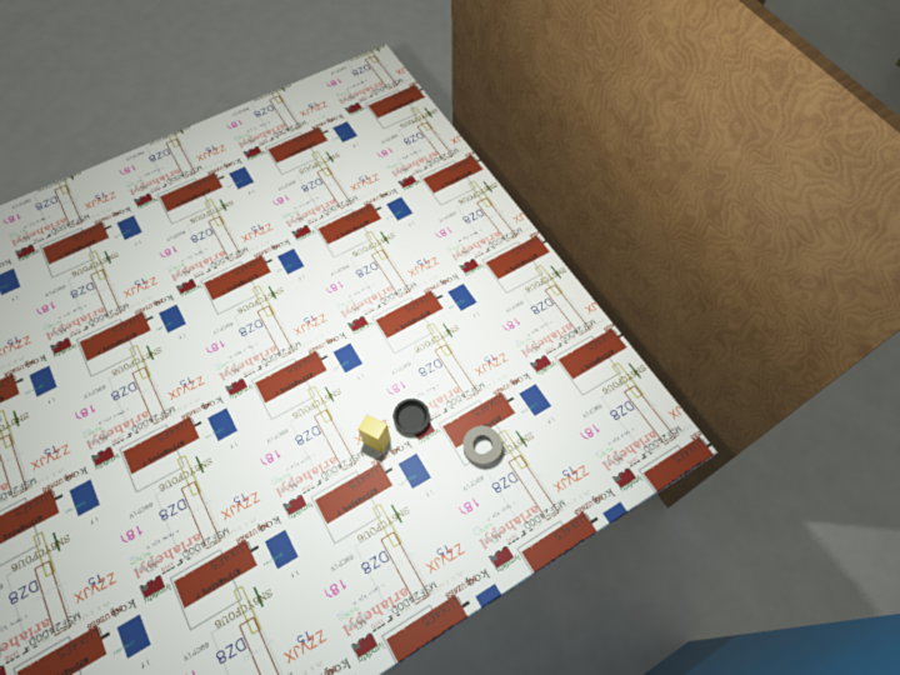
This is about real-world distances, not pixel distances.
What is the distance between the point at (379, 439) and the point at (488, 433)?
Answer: ~18.1 centimeters
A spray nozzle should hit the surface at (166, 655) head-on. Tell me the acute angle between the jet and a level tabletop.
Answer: ~90 deg
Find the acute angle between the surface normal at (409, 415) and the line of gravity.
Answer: ~1 deg
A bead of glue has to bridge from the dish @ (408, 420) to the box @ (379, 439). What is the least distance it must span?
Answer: ~1.7 centimeters
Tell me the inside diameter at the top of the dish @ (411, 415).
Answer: ~5.3 centimeters
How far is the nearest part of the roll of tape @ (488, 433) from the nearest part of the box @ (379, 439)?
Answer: ~12.1 centimeters
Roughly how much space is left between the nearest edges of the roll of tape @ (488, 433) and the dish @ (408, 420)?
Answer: ~6.5 centimeters
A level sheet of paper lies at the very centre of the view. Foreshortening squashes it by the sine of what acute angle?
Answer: ~63 deg
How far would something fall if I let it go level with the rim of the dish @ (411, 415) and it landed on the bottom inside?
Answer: ~1.4 centimeters
